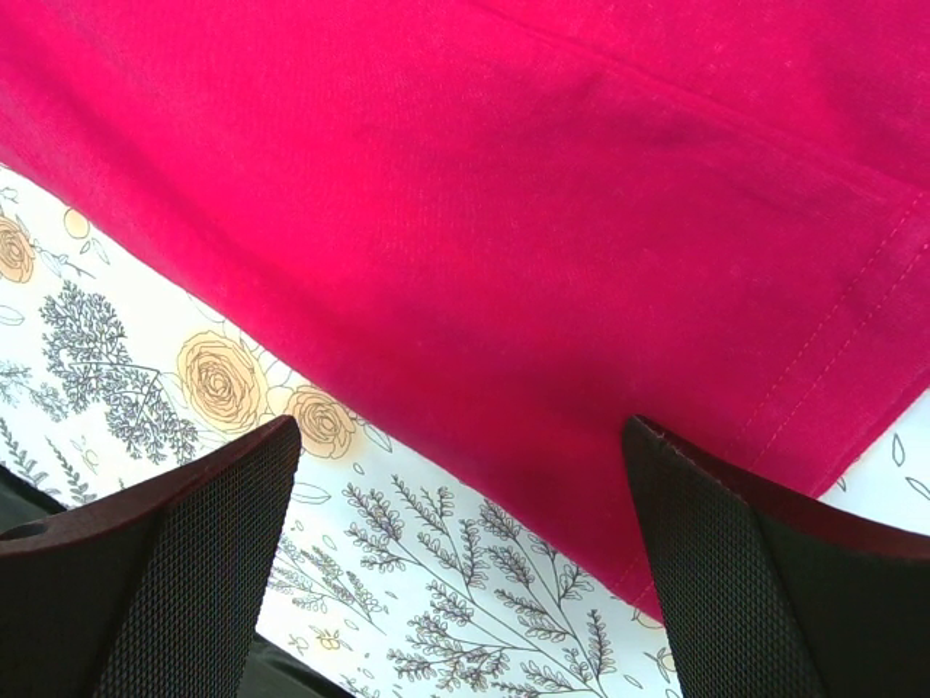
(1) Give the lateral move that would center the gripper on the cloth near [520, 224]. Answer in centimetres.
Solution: 1.5cm right, approximately.
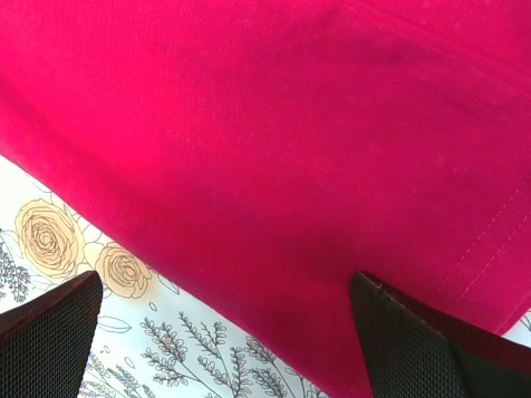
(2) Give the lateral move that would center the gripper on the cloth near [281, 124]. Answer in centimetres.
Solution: 1.8cm right, approximately.
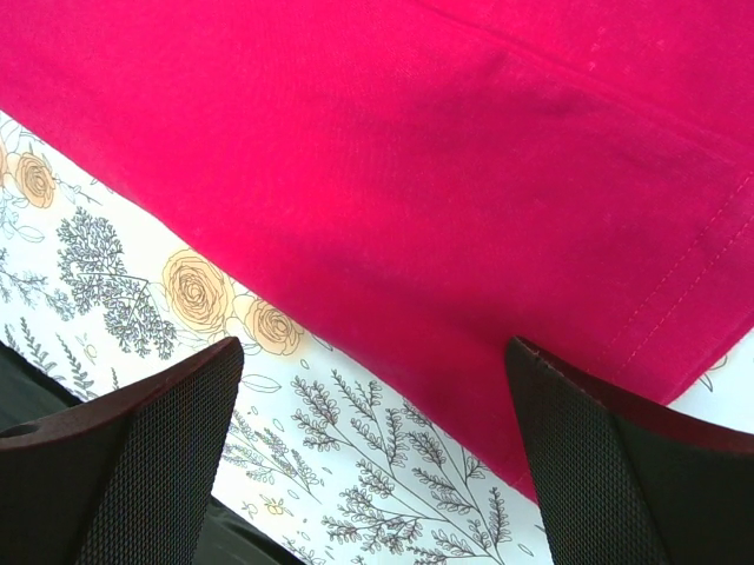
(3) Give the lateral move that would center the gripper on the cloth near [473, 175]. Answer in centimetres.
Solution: 3.0cm right, approximately.
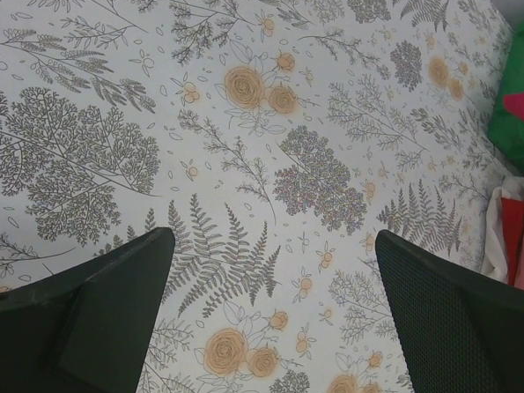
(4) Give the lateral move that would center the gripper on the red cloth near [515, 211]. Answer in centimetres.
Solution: 32.1cm right, approximately.
